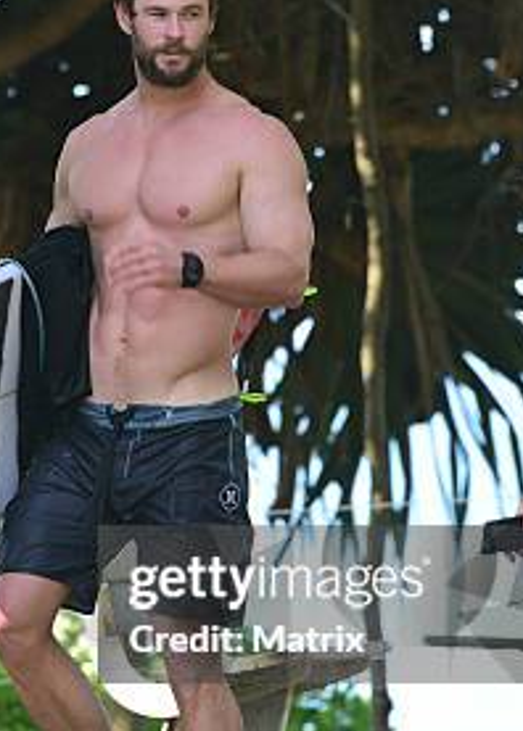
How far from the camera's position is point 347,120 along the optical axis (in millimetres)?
22611

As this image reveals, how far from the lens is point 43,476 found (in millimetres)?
12661

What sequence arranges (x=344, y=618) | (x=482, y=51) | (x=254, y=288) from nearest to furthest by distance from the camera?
(x=254, y=288) < (x=344, y=618) < (x=482, y=51)

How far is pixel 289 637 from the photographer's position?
17990 mm

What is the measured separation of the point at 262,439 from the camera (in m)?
24.1

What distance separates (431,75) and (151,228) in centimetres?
1068

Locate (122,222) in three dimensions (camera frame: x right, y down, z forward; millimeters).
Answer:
(-268, -276, 12653)

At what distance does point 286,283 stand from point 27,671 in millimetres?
960

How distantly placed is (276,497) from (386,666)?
4370mm

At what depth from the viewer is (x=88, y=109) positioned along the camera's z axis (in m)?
23.3

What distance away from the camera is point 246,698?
1580 centimetres

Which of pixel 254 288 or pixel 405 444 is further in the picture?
pixel 405 444

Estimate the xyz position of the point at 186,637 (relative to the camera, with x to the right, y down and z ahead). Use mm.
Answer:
(-140, 506, 12166)

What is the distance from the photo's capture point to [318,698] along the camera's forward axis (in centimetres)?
2573

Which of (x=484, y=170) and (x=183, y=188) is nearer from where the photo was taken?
(x=183, y=188)

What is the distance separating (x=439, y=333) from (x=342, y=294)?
1.16 m

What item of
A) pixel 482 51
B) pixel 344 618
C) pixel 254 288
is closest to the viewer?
pixel 254 288

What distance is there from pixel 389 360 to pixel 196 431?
10984 millimetres

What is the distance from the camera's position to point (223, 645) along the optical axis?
12268 mm

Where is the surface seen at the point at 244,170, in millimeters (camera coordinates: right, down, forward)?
(-33, -370, 12397)

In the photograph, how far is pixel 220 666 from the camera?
1224cm

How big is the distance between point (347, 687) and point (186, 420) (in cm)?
1349

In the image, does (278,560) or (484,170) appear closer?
(278,560)
